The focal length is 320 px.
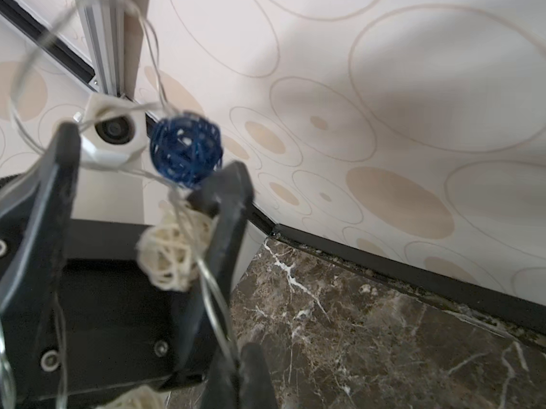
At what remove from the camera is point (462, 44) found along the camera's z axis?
0.15 m

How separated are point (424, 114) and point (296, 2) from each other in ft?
0.33

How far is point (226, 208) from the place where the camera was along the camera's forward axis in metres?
0.11

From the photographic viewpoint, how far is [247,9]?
0.21 meters

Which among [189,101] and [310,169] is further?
[189,101]

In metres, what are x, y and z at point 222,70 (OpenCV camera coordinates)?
(-0.050, -0.122, 0.300)

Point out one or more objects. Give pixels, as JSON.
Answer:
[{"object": "wire", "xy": [213, 291]}]

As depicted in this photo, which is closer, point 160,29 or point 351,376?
point 160,29

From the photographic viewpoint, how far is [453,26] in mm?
150

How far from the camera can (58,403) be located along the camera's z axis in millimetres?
106

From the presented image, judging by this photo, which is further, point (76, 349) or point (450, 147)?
point (450, 147)

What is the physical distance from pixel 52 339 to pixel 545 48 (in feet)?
0.71

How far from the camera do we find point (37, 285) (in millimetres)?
83

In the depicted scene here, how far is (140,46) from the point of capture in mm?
358

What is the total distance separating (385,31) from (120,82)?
0.44 metres

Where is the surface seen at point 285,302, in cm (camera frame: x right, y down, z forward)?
(1.7, 14.2, 52.8)

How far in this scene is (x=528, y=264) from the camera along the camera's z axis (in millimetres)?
282

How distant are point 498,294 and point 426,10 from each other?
11.08 inches
